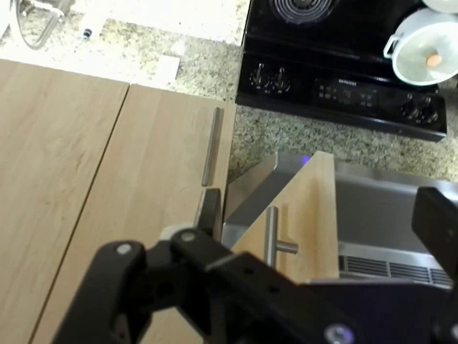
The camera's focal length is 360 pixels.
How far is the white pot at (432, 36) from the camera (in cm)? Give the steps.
Real size ≈ 23.4 cm
Edge pixels: (413, 14), (446, 79)
Size in pixels = √((446 − 413)² + (79 − 14)²) = 73 px
Depth = focal length × real size / size in pixels = 360 × 23.4 / 73 = 115.4 cm
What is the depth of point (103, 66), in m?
1.19
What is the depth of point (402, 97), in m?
1.24
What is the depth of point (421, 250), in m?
0.73
